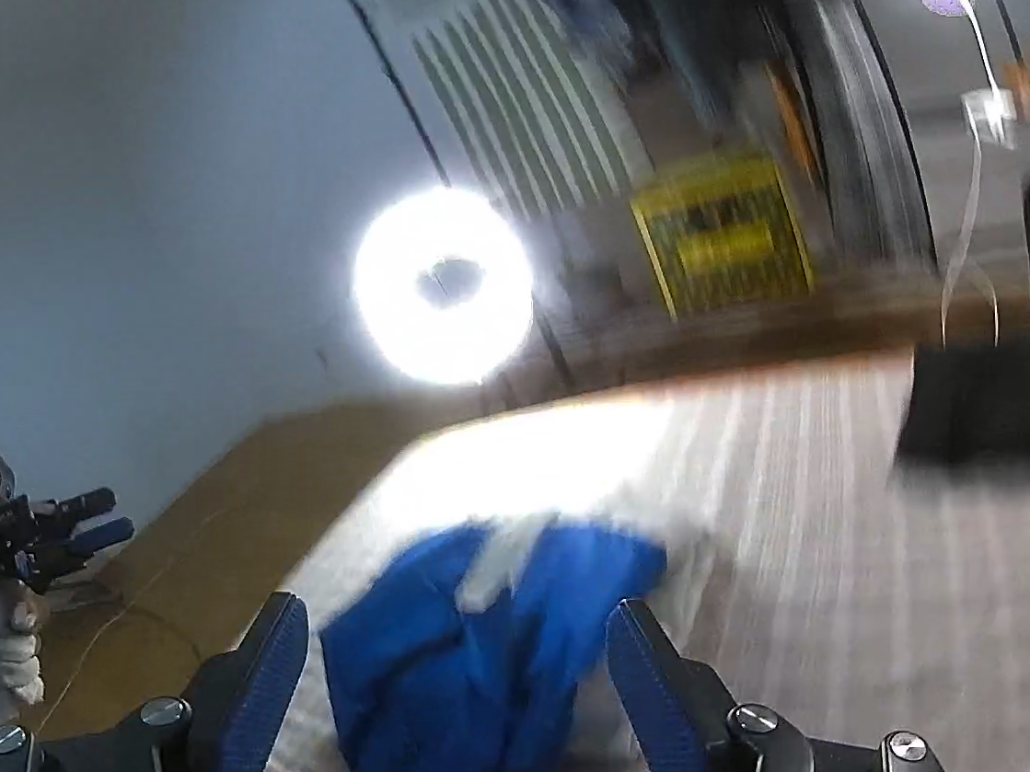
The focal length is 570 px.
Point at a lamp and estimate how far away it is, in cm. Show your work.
Position in the image: (442, 275)
Edges: (371, 333), (520, 242)
Size in pixels = √((520 - 371)² + (333 - 242)²) = 175 px
Real size ≈ 29.5 cm
Depth = focal length · real size / size in pixels = 570 · 29.5 / 175 = 96.1 cm
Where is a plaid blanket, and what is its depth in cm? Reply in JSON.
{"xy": [892, 645], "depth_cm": 27.3}
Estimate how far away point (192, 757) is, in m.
0.071
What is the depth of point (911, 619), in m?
0.277
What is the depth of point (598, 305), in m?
1.286
